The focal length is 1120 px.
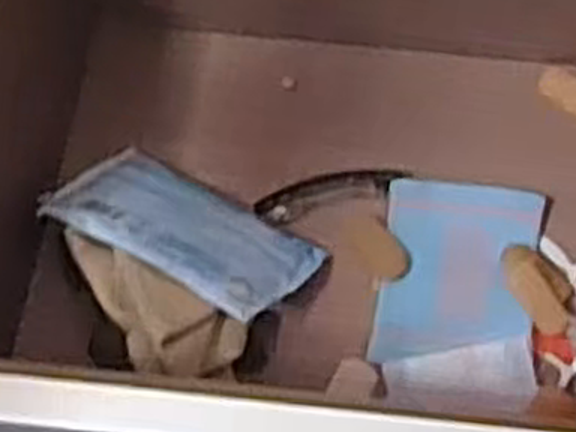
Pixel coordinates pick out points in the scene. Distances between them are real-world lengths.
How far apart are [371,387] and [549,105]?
0.216 m

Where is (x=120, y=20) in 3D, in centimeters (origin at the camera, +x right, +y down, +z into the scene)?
(-10.6, -12.6, 74.2)

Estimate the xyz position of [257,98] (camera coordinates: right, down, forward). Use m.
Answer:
(-0.018, -0.074, 0.712)

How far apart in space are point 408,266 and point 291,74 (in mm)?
156

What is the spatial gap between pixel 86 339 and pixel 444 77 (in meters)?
0.274

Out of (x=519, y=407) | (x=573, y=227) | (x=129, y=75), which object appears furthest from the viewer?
(x=129, y=75)

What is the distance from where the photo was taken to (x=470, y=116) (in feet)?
2.298

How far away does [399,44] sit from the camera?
71.4 cm

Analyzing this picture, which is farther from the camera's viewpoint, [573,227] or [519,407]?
[573,227]

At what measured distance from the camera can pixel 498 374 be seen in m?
0.606

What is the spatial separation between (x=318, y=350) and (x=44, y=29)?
0.237 meters

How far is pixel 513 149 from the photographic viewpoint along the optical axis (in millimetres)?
689

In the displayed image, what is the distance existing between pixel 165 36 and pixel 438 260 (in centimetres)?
23.7

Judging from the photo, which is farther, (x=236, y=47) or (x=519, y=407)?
(x=236, y=47)

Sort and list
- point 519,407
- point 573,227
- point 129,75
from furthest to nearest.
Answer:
point 129,75
point 573,227
point 519,407

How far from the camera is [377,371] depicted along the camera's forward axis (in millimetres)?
621

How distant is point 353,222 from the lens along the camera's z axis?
2.188ft

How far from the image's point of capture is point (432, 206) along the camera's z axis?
2.173 ft

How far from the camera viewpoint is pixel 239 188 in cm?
67.5

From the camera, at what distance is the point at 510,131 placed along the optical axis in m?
0.693

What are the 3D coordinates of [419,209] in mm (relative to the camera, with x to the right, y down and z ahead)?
(78, -4, 662)

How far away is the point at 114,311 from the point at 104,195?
0.069 m

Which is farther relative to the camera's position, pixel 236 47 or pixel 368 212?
pixel 236 47
